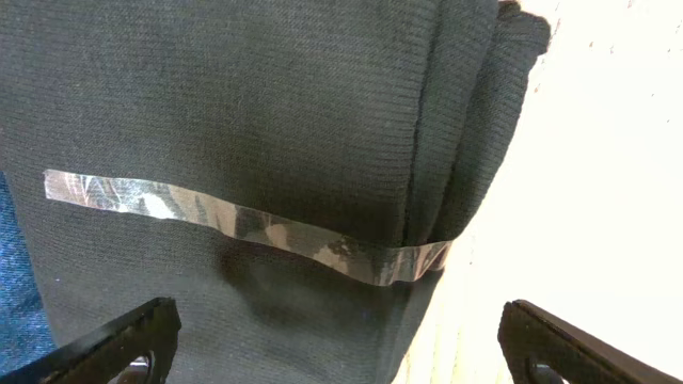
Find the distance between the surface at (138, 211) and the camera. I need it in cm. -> Approx. 11.5 cm
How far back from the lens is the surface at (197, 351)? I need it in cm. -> Approx. 13.2 cm
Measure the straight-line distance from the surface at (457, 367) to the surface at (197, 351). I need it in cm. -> Approx. 11.6 cm
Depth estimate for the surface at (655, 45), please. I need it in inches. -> Approx. 3.9 in
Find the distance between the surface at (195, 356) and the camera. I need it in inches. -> Approx. 5.3 in
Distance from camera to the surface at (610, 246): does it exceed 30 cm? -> No
